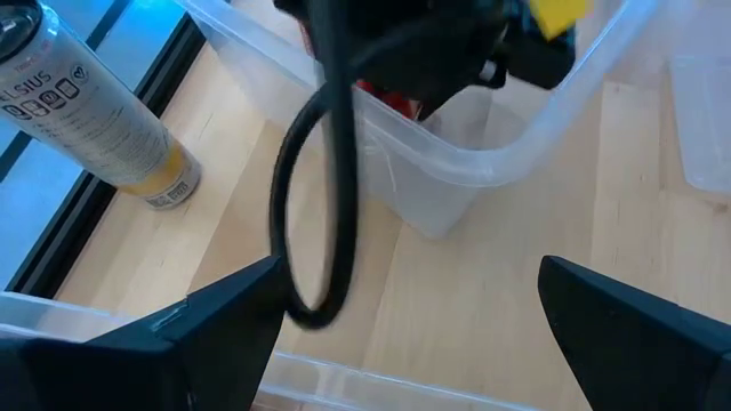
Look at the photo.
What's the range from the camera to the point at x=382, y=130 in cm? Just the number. 15.5
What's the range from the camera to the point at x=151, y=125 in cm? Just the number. 24.5
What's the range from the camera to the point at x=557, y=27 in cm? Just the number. 16.9
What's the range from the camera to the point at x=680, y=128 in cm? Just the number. 30.6
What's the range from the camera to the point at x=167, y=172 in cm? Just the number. 26.9
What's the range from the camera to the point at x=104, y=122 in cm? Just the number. 21.1
